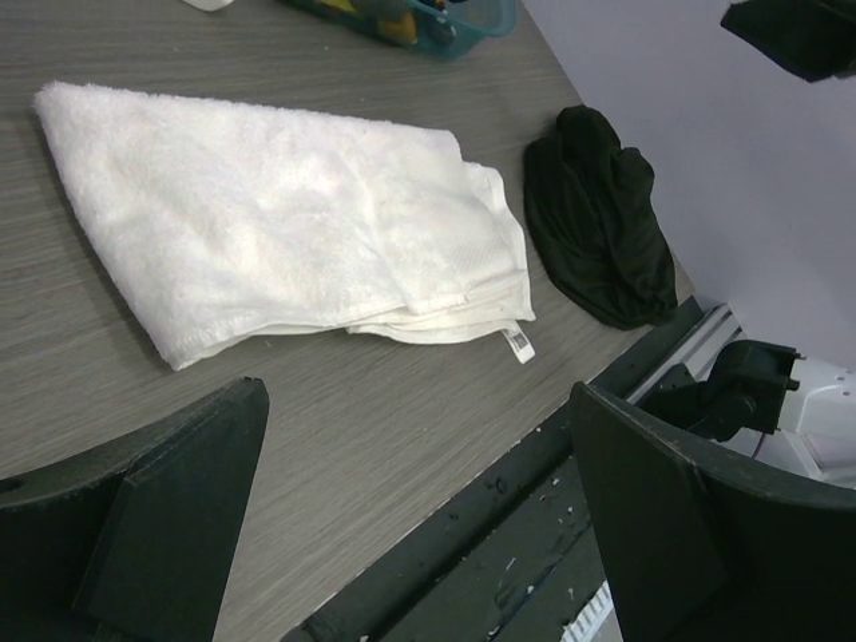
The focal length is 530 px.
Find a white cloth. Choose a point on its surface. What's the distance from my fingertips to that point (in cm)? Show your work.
Where the fingertips would meet: pixel (417, 388), depth ≈ 14.9 cm
White cloth: pixel (281, 228), depth ≈ 38.2 cm
Ahead = object depth − fingertip depth = 38.2 − 14.9 = 23.3 cm
Right of the fingertips ≈ -10.4 cm
Down from the fingertips ≈ -8.8 cm
Straight-line distance = √(ahead² + right² + down²) = √(23.3² + (-10.4)² + (-8.8)²) = 27.0 cm
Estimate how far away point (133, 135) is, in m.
0.344
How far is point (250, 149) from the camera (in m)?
0.399
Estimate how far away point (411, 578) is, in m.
0.388
